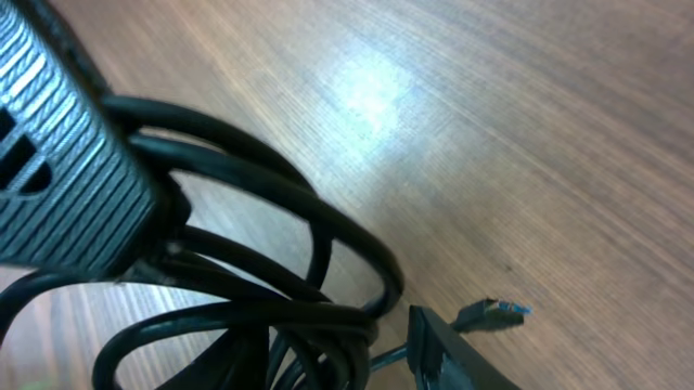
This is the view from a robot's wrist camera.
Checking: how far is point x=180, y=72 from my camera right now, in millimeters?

~327 millimeters

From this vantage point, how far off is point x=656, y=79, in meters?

~0.186 meters

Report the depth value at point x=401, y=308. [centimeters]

~20.2 centimeters

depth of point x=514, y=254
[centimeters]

~18.8 centimeters

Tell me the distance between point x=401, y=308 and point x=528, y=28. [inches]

~7.5 inches

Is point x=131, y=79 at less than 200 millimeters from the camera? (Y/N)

N

